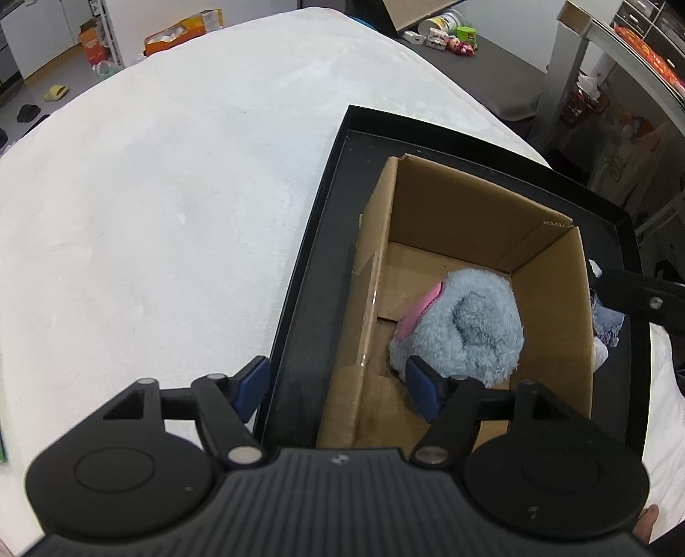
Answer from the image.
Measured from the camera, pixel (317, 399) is 22 centimeters away.
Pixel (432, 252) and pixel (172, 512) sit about 26 centimeters from each other.
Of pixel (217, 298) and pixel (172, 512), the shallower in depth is pixel (172, 512).
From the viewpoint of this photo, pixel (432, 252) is 27 centimeters away.
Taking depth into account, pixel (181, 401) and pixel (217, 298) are 16 centimeters apart.
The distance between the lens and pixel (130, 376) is 21 centimeters.
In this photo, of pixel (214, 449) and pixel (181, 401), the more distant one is pixel (181, 401).
